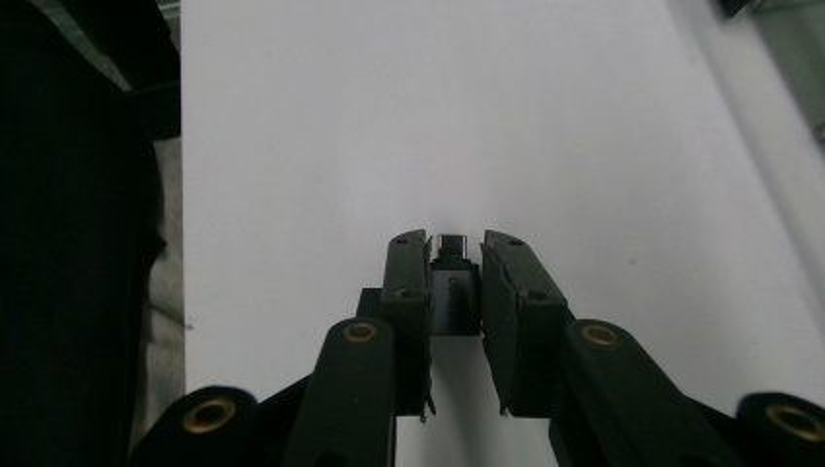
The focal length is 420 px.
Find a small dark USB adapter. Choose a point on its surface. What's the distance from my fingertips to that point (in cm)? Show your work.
Where the fingertips would meet: pixel (445, 258), depth: about 11.2 cm
Small dark USB adapter: pixel (454, 271), depth: about 9.1 cm
Ahead = object depth - fingertip depth = 9.1 - 11.2 = -2.1 cm
Right of the fingertips: about 0.0 cm
Down from the fingertips: about 0.2 cm
Total distance = sqrt(ahead^2 + right^2 + down^2) = sqrt((-2.1)^2 + 0.0^2 + 0.2^2) = 2.1 cm
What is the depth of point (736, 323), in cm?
11.3
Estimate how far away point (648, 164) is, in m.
0.129
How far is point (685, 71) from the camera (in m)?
0.137
